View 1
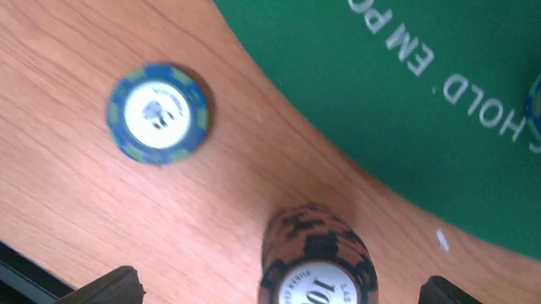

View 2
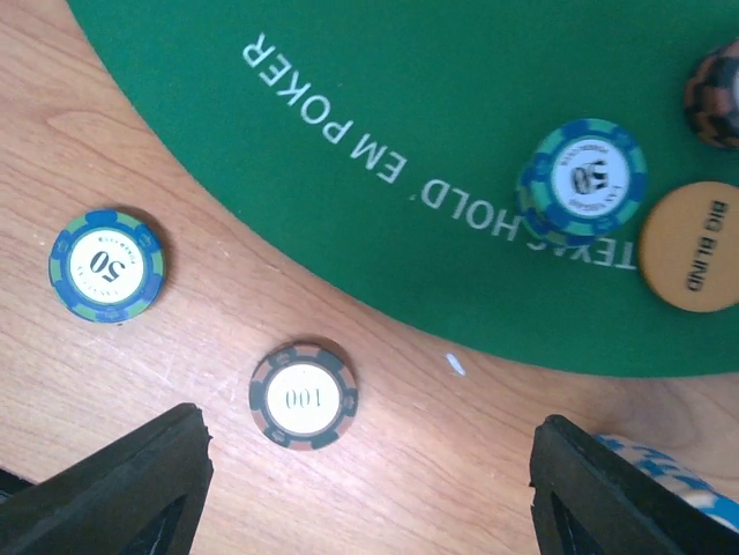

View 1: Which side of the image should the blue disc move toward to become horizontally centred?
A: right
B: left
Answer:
A
